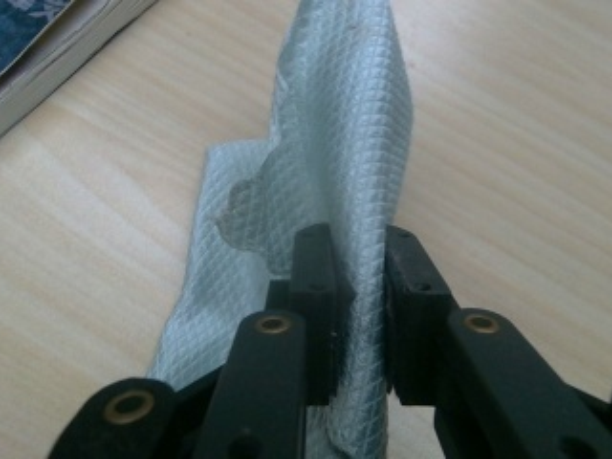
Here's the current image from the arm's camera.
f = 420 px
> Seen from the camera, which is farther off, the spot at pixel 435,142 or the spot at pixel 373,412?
The spot at pixel 435,142.
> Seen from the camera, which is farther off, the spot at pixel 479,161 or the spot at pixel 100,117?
The spot at pixel 479,161.
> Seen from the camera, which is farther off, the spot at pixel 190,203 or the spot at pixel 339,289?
The spot at pixel 190,203.
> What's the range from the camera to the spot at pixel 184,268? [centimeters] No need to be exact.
14 cm.
